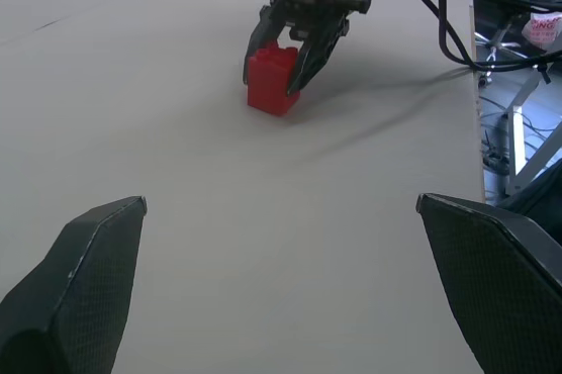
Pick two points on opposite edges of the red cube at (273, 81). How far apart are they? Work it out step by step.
Physical span: about 5.1 cm
Edge pixels: (273, 41), (273, 114)
Span in pixels = 114 - 41 = 73 px
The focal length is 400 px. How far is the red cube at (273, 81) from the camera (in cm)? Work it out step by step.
Distance from the camera = focal length * physical span / span in pixels = 400 * 5.1 / 73 = 27.9 cm
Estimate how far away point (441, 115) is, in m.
0.315
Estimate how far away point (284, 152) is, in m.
0.262
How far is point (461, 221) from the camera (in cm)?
8.4
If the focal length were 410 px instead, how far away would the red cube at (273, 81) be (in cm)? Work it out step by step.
Distance from the camera = focal length * physical span / span in pixels = 410 * 5.1 / 73 = 28.6 cm
